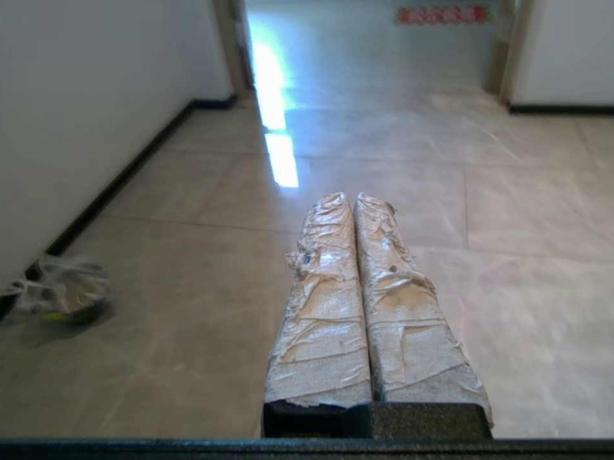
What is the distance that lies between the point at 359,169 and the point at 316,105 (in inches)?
21.64

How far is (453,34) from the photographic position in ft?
7.739

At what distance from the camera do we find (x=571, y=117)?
1530mm

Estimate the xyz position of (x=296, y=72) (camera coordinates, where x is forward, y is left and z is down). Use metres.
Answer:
(2.143, 0.057, -0.812)

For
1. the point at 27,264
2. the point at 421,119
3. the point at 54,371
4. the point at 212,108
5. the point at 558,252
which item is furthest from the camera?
the point at 212,108

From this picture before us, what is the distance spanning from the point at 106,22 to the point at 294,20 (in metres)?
1.816

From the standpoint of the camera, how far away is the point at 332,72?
2107 millimetres

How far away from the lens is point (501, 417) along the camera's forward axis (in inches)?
29.93

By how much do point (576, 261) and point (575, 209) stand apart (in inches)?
8.48

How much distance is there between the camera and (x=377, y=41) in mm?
2378

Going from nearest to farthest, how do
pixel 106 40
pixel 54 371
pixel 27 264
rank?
pixel 54 371 < pixel 27 264 < pixel 106 40

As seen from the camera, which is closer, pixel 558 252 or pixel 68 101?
pixel 558 252

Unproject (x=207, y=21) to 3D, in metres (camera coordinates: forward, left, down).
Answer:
(1.672, 0.402, -0.839)

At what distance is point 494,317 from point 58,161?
4.146 ft

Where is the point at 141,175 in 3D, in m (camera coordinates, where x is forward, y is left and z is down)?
(1.544, 0.616, -0.202)

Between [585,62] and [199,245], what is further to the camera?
[585,62]

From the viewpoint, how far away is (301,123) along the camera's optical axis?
1716mm

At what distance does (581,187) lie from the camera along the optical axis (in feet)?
4.034

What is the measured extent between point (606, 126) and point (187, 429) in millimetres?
1651

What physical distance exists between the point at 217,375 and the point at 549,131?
139.3 centimetres

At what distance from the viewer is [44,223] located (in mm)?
1207

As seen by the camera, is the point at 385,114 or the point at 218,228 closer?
the point at 218,228

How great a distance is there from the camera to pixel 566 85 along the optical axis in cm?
148.0
